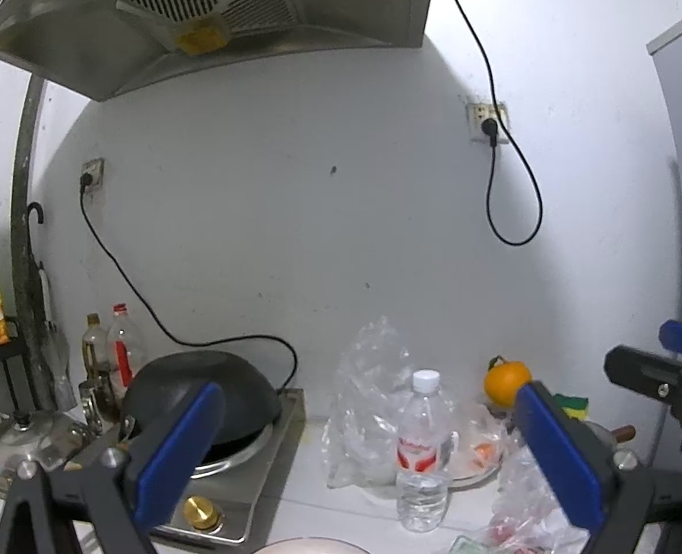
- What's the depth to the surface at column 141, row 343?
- 0.698 metres
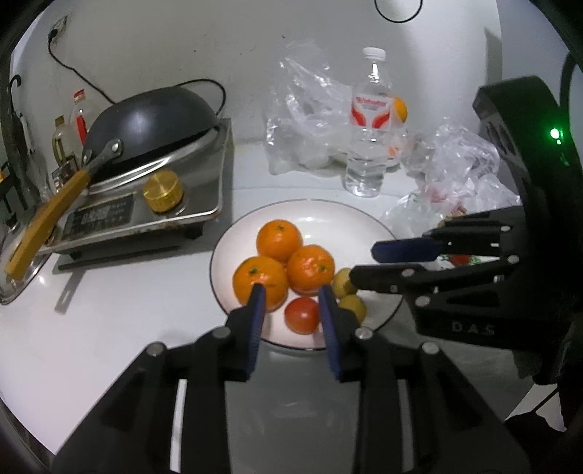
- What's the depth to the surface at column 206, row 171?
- 0.230 metres
